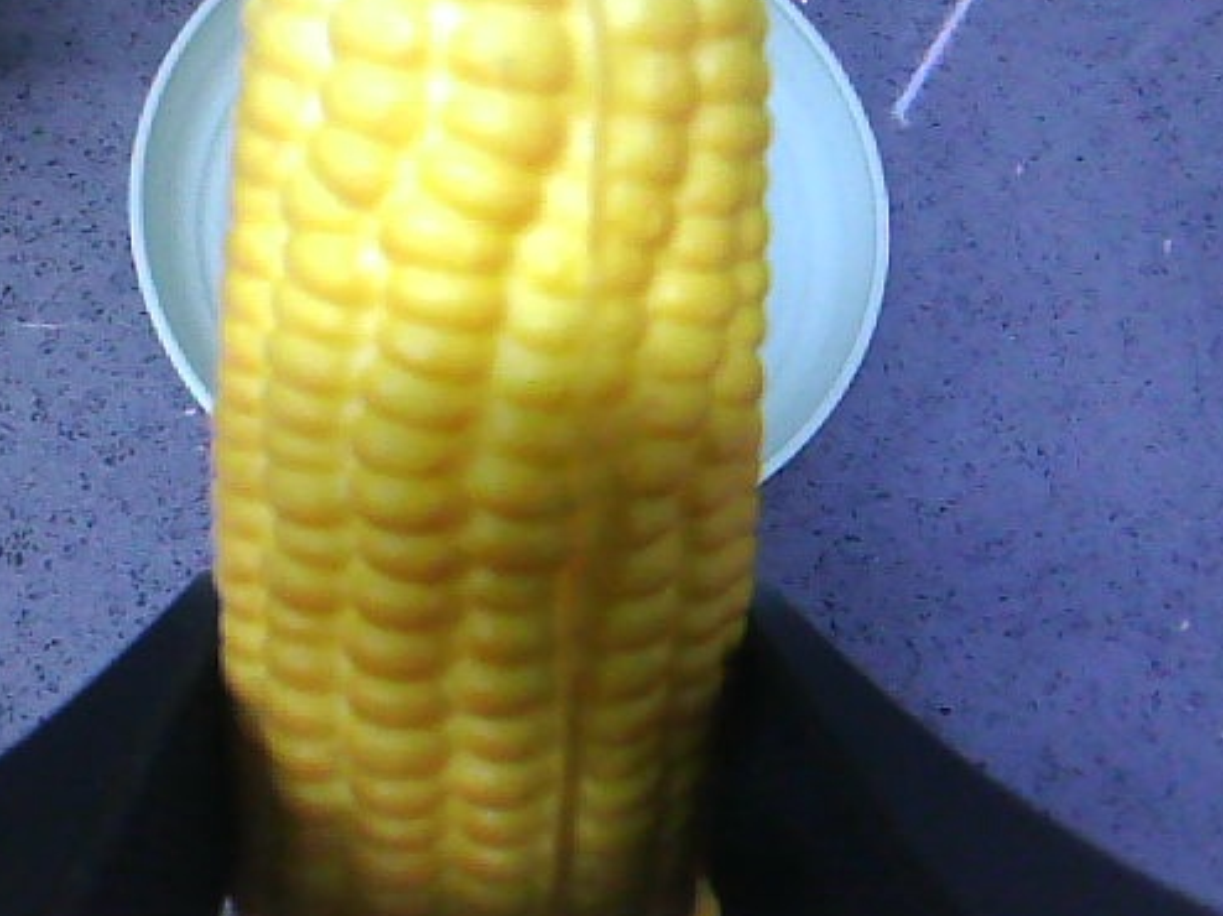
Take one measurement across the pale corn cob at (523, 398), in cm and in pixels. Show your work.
Actual span ≈ 4.1 cm
Opposite edges: (219, 398), (758, 398)
Apparent span = 758 − 219 = 539 px
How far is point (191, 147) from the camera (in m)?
0.325
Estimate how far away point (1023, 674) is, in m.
0.311
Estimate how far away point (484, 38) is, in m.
0.079
